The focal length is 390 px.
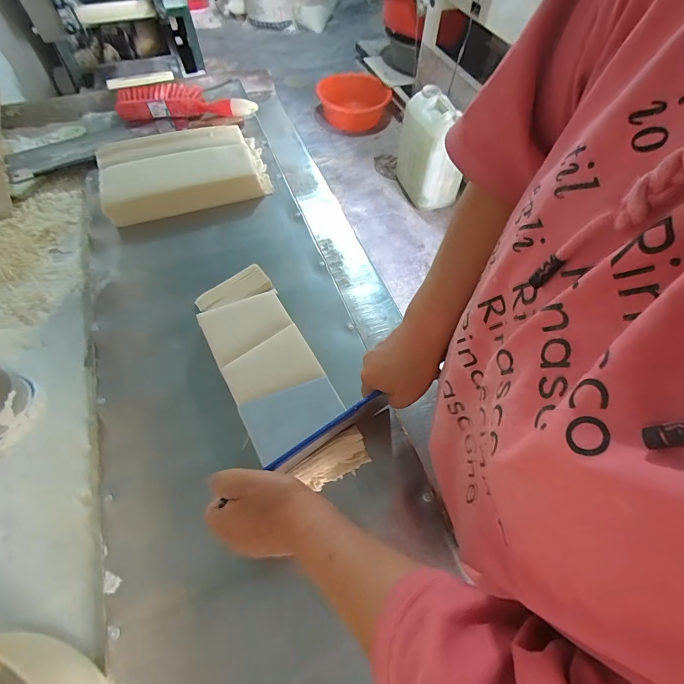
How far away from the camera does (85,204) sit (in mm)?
702

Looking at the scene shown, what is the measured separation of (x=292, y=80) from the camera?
2.407 m

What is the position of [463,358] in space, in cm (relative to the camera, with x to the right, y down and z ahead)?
(9.3, 1.3, 29.5)

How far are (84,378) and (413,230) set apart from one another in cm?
145.7

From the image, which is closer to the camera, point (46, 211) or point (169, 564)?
point (169, 564)

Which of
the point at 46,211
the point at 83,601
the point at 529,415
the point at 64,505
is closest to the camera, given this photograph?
the point at 529,415

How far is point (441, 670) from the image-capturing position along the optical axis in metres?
0.200

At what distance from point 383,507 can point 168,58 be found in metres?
2.045

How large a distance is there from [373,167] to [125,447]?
70.55 inches

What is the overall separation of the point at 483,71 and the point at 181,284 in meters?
2.039

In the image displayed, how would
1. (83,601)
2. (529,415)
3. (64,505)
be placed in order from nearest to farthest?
1. (529,415)
2. (83,601)
3. (64,505)

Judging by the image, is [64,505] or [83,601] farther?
[64,505]

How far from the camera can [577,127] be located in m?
0.208

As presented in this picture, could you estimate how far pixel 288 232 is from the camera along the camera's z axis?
2.110ft

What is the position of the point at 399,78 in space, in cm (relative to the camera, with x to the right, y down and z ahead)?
(30.6, -139.2, 203.0)

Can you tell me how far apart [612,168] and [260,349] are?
39.8 centimetres

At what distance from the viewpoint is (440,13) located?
163.3cm

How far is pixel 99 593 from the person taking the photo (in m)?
0.403

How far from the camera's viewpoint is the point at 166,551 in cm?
40.9

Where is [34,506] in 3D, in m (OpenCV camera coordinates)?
(-0.341, 0.183, 0.447)

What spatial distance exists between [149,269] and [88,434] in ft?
0.811

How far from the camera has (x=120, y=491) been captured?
1.433 ft
